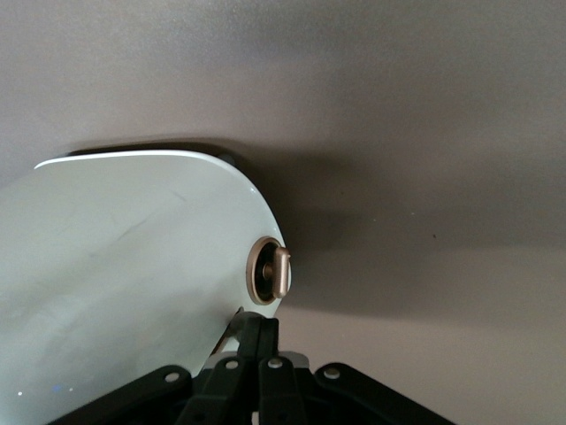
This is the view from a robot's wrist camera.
1. need distance point (520, 57) to the round grey toaster button at (270, 274)
(Unit: centimetres)
15
2. Of point (204, 328) and point (169, 119), which is a longer way from the camera?
point (169, 119)
3. What's the depth of the round grey toaster button at (270, 274) in this frame in centimetres?
20
4. Give the depth of point (520, 57) relative to the camera. (Unit: centimetres)
13
5. Tell me the distance between the camera and point (298, 190). (Unit: centimetres)
21
6. From the camera's point of view, how much farther is point (249, 181) than point (162, 300) in centimetres?
8
7. What distance separates point (234, 95) from the camera in centimetres?
19
8. Could you work out the distance between point (249, 181) and point (298, 190) in centimetres?
3
